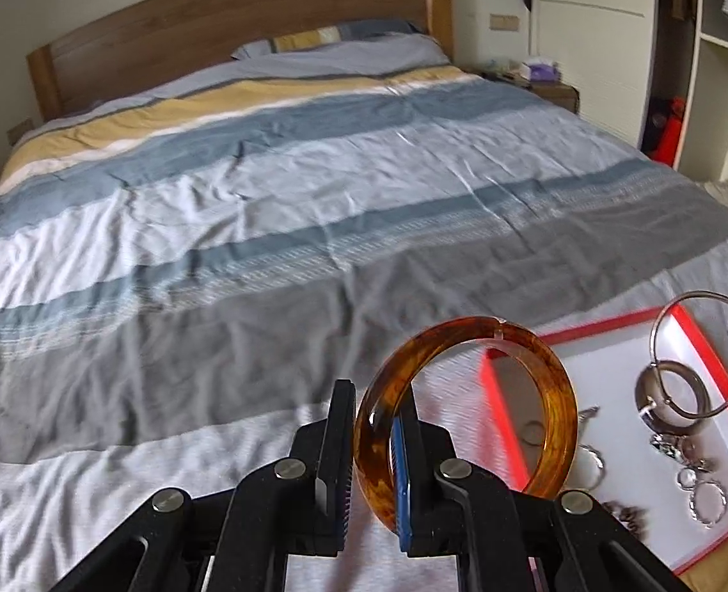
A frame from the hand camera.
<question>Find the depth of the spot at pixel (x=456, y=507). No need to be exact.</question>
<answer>0.07 meters</answer>
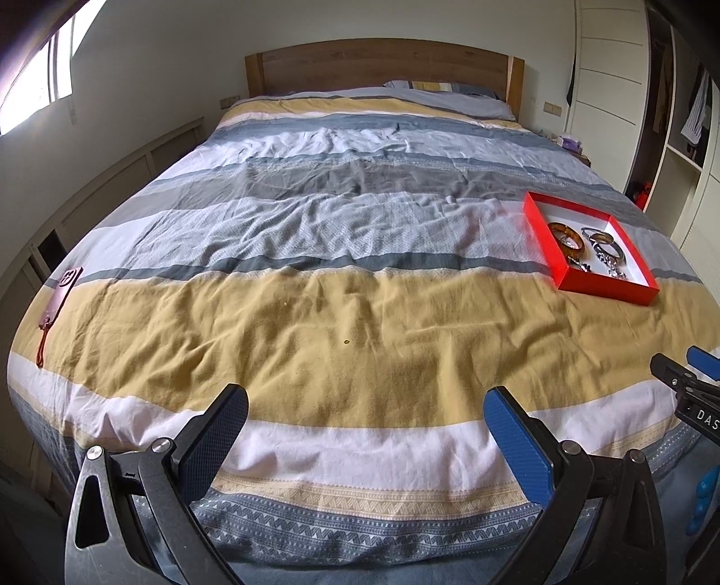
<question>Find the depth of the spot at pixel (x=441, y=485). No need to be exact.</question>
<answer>0.15 meters</answer>
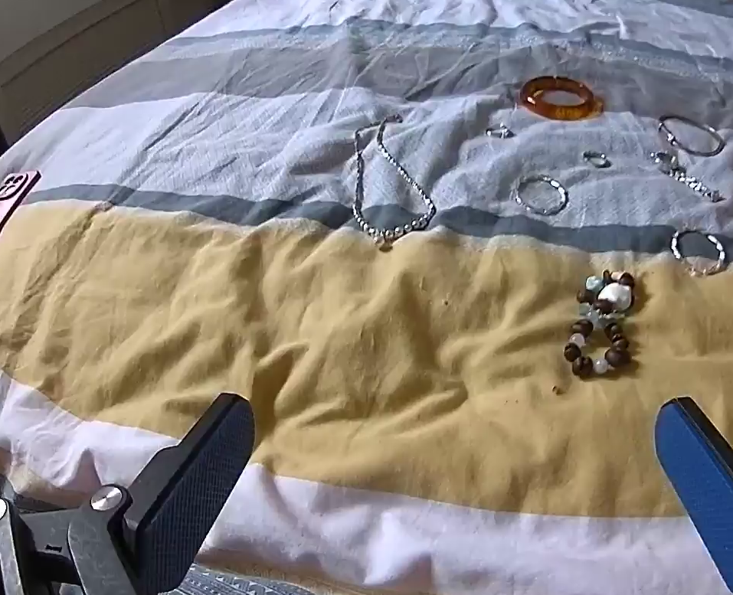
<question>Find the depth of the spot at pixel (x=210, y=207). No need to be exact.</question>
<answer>0.36 meters</answer>
